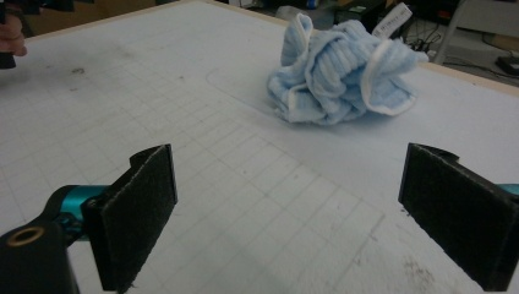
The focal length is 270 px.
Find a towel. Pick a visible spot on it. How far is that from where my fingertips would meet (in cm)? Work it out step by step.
Where the fingertips would meet: pixel (280, 162), depth ≈ 11.2 cm
Towel: pixel (342, 70), depth ≈ 23.0 cm
Ahead = object depth − fingertip depth = 23.0 − 11.2 = 11.8 cm
Right of the fingertips ≈ 6.3 cm
Down from the fingertips ≈ -7.3 cm
Straight-line distance = √(ahead² + right² + down²) = √(11.8² + 6.3² + (-7.3)²) = 15.2 cm
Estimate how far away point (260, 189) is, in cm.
21.9
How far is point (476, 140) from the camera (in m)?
0.259
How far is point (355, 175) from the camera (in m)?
0.228
